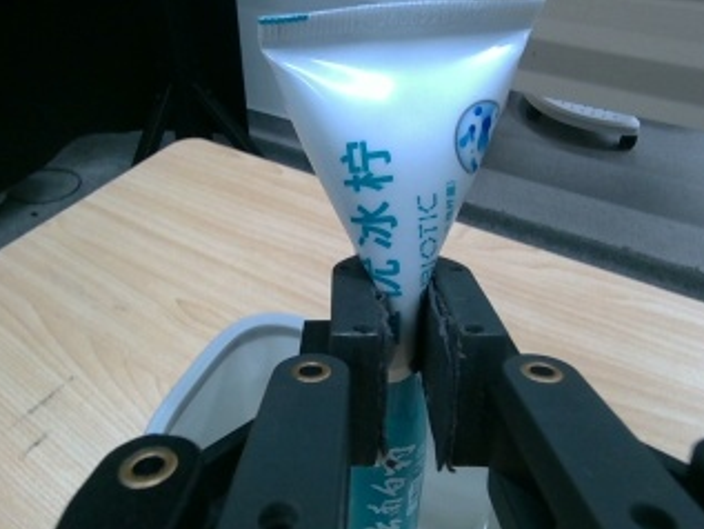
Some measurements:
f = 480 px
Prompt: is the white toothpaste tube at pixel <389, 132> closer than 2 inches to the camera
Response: Nope.

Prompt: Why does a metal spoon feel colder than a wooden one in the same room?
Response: Metal conducts heat away from your hand faster than wood does.

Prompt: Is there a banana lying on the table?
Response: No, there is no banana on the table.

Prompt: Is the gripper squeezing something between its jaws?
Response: Yes, it is.

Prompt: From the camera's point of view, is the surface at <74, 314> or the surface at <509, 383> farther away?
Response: The surface at <74, 314> is farther.

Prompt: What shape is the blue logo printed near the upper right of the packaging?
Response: Round, like a circle

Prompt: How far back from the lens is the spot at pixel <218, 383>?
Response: About 7 inches.

